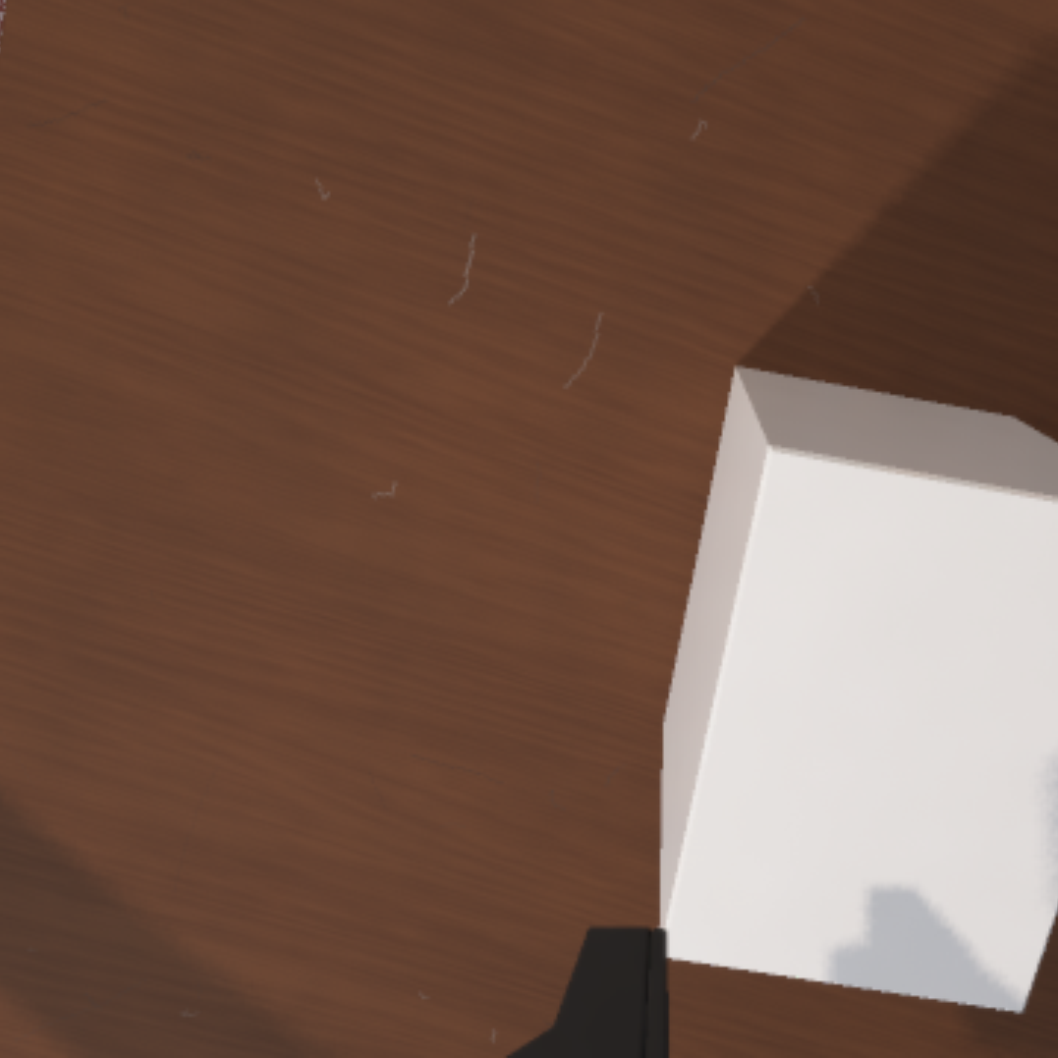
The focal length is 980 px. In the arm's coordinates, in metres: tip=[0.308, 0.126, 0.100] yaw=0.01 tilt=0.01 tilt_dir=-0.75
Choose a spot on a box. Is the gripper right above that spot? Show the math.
Box: pixel (897, 691)
Going straight down, the gripper lands at: (836, 661)
Error right in the picture ≈ 0.011 m
Error up in the picture ≈ -0.005 m
Picture right, in the arm's axes = (cos(yaw), sin(yaw)) = (cos(0.01), sin(0.01)) = (1.000, 0.010)
Picture up, in the arm's axes = (-sin(yaw), cos(yaw)) = (-0.010, 1.000)
Move = error right × picture right + error up × picture up = 0.011 × (1.000, 0.010) + (-0.005) × (-0.010, 1.000) = (0.011, -0.005) m
Goal = tip + move = (0.308, 0.126) + (0.011, -0.005) = (0.319, 0.121) m
Distance to move = √(0.011² + (-0.005)²) = 0.012 m
Lined up (within 0.02 m)? 0.012 < 0.02, so yes
